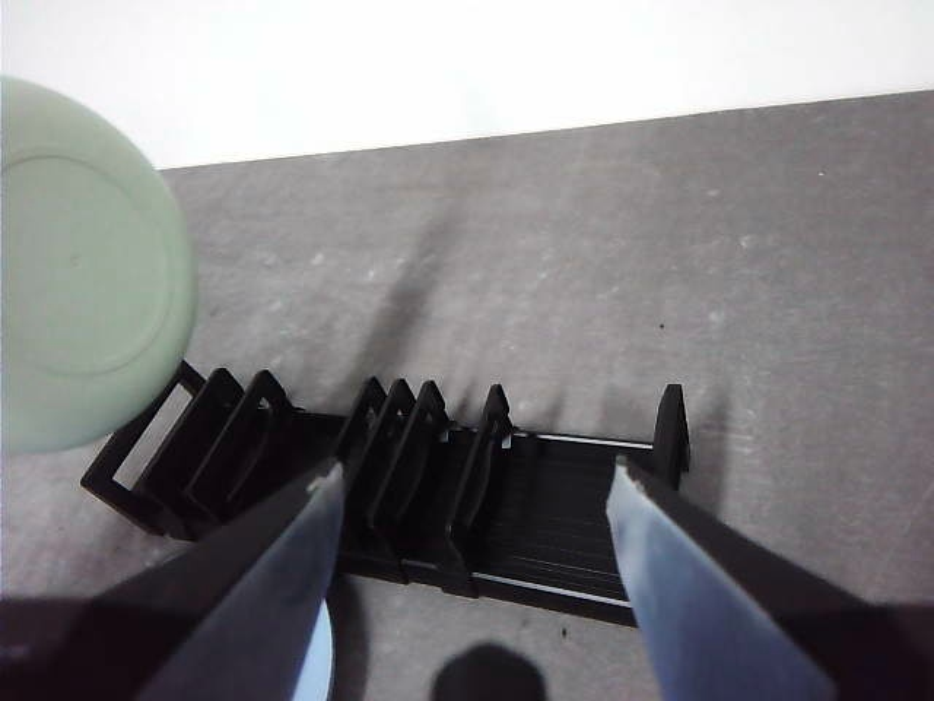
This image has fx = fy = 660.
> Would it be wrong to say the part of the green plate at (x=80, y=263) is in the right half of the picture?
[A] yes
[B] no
A
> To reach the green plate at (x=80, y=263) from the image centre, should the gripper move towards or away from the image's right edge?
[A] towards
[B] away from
B
